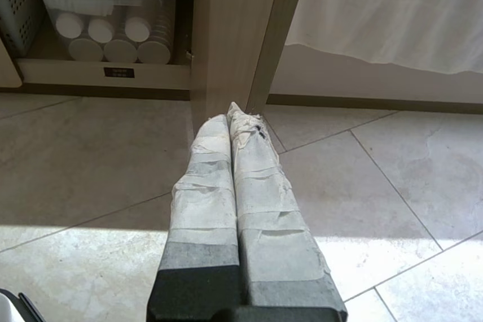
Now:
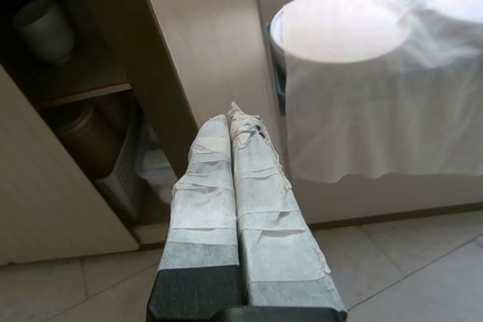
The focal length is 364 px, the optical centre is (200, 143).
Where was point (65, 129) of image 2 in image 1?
out of view
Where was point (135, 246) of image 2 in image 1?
[17, 83]
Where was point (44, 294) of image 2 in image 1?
out of view
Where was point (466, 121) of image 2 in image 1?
out of view
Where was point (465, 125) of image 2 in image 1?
[378, 2]
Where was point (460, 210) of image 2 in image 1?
[344, 105]
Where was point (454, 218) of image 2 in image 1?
[337, 111]
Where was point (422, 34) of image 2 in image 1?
out of view
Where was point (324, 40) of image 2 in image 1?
out of view
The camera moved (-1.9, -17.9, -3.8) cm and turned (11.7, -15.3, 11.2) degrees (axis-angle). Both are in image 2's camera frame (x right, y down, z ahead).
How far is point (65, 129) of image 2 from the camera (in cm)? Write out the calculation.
Match in image 1: out of view, so can't triangulate
Depth by eye ~ 85.8 cm
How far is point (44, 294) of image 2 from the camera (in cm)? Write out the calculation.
Match in image 1: out of view, so can't triangulate
Depth by eye ~ 105.6 cm
